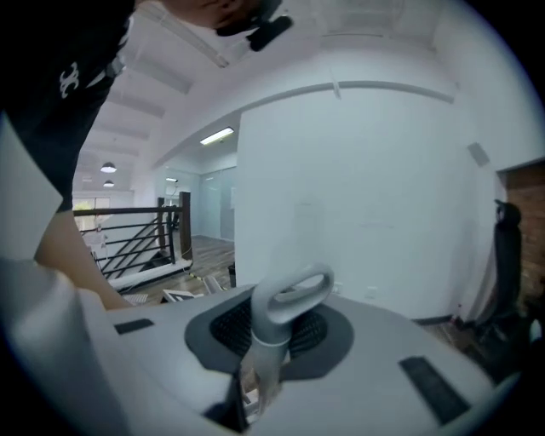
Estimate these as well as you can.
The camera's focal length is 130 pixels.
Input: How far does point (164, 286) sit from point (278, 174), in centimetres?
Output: Just about 194.8 cm.
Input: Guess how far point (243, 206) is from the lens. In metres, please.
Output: About 1.221 m from the camera.
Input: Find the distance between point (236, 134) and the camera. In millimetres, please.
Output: 3273 mm or so.
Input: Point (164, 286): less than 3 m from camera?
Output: Yes
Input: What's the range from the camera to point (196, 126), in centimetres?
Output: Close to 149.1 cm.
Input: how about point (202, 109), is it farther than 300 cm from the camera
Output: No
